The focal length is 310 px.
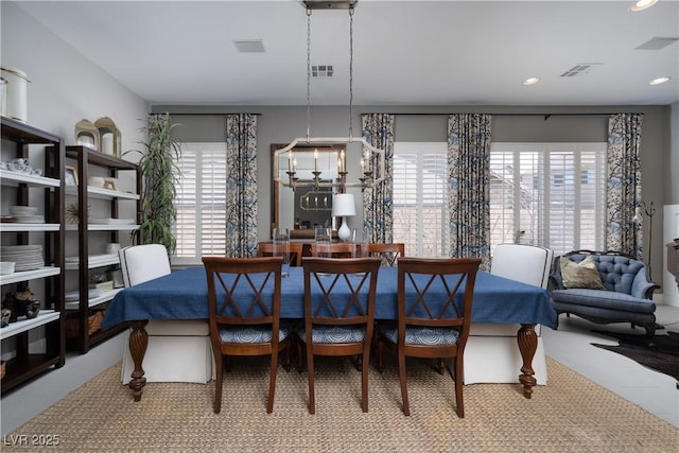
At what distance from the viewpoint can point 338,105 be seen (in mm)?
4520

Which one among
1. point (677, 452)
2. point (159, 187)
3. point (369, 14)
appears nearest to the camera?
point (677, 452)

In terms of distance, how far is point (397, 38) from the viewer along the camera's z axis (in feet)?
9.47

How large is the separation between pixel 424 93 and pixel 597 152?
2.77m

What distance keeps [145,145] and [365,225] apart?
10.1 ft

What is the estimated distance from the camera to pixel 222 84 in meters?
3.84

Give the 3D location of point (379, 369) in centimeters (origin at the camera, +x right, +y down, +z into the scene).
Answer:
(30, 109, 235)

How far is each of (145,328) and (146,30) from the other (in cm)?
255

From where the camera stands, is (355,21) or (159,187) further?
(159,187)

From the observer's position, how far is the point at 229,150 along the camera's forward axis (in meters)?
4.47

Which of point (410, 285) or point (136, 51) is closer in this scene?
point (410, 285)

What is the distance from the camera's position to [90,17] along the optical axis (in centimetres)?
260

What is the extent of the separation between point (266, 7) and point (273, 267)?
2119mm

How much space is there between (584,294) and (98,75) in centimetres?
579

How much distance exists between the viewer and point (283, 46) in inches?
118

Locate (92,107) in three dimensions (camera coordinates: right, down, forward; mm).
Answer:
(-2692, -1297, 3381)

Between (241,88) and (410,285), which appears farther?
(241,88)

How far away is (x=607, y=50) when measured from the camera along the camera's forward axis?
3.09m

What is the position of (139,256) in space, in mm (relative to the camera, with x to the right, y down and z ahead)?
(-1446, 215, 2240)

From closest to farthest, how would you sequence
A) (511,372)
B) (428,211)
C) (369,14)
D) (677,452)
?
(677,452)
(511,372)
(369,14)
(428,211)

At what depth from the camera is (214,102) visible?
442cm

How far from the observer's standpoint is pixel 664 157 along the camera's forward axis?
14.6ft

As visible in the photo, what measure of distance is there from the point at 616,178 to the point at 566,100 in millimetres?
1350
